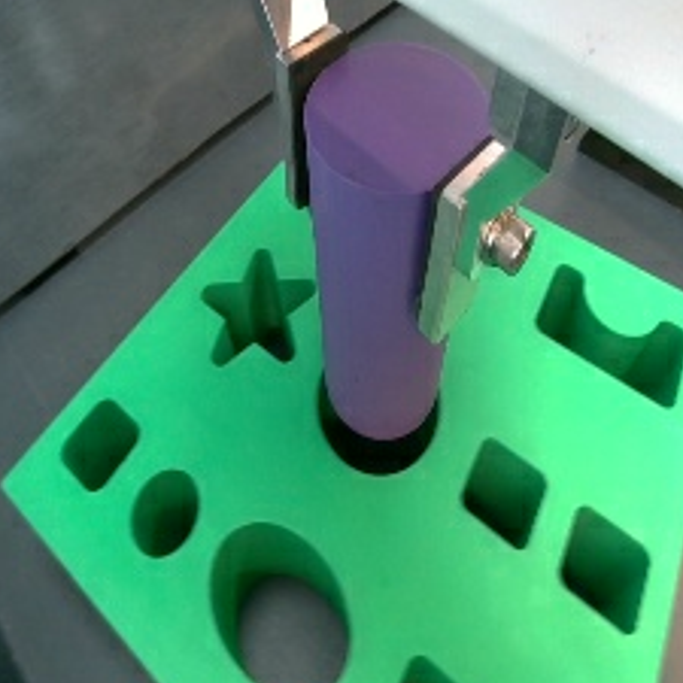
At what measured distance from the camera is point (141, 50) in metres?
0.33

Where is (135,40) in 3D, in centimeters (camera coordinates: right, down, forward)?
(-14.5, -15.9, 33.1)

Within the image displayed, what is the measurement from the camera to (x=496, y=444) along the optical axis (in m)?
0.19

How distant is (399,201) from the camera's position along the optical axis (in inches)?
4.67

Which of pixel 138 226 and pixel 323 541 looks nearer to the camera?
pixel 323 541

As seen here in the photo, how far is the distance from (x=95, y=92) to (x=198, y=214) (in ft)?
0.30

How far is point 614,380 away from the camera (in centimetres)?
20.4

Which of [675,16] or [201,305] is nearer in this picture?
[675,16]

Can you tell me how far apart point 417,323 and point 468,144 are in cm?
4.4

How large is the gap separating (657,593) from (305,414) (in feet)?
0.45

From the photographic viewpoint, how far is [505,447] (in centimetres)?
19.3

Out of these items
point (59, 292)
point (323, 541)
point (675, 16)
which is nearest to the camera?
point (675, 16)

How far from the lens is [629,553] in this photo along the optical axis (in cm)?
17.9

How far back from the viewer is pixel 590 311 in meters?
0.22

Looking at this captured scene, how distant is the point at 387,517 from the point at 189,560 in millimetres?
74

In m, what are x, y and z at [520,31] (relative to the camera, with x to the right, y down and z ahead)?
(0.027, -0.035, 0.071)

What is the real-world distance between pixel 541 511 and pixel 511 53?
5.60 inches

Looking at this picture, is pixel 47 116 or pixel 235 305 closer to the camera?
pixel 235 305

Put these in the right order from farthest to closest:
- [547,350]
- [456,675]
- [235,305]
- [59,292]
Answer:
[59,292]
[235,305]
[547,350]
[456,675]

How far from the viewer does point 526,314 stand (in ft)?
0.73

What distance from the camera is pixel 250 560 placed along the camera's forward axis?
200 mm

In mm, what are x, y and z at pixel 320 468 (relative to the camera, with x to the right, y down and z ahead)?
(-8, 38, 190)

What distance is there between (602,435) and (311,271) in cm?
14.1
